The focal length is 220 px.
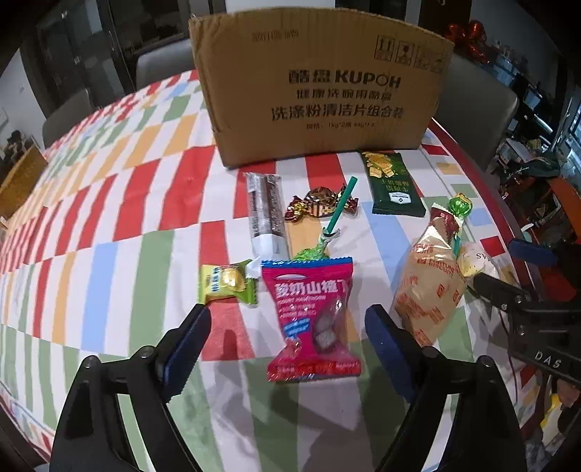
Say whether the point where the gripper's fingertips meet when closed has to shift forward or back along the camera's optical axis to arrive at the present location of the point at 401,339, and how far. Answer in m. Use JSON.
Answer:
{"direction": "back", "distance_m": 0.051}

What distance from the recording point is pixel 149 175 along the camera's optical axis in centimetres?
21.6

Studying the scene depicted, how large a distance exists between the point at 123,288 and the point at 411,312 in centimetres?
21.6

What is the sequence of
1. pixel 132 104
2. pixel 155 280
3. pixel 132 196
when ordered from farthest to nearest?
pixel 132 104 → pixel 132 196 → pixel 155 280

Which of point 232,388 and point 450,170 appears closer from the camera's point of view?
point 232,388

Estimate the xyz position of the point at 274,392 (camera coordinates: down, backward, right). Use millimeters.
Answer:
(91, -118, -8)

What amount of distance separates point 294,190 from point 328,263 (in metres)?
0.089

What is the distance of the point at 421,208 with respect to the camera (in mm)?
171

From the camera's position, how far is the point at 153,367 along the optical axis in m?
0.063

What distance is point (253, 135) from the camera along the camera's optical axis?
7.02 inches

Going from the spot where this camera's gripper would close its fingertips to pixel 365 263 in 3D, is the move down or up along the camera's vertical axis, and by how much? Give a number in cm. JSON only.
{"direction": "up", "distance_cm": 2.3}

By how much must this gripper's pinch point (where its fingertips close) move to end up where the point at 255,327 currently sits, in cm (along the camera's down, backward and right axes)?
(1.8, -0.9, -2.1)

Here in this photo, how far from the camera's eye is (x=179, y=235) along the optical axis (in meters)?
0.175

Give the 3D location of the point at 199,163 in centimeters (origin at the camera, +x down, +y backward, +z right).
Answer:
(-9.0, -21.8, -9.6)

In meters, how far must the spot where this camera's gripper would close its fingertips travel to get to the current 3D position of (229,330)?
0.045

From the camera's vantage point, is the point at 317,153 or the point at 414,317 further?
the point at 317,153

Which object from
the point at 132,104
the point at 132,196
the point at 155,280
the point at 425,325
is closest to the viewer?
the point at 425,325

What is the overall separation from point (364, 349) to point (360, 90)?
0.203 m

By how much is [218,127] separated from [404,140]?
0.198 metres

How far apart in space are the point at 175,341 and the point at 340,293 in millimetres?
90

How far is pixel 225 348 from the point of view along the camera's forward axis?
0.435ft

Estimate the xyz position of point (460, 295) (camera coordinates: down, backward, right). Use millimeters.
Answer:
(31, -110, 111)

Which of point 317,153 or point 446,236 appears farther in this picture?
point 317,153

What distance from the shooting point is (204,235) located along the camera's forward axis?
0.174 metres

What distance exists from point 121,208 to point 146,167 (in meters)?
0.063

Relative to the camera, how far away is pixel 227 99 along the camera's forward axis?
0.141 meters

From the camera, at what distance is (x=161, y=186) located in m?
0.205
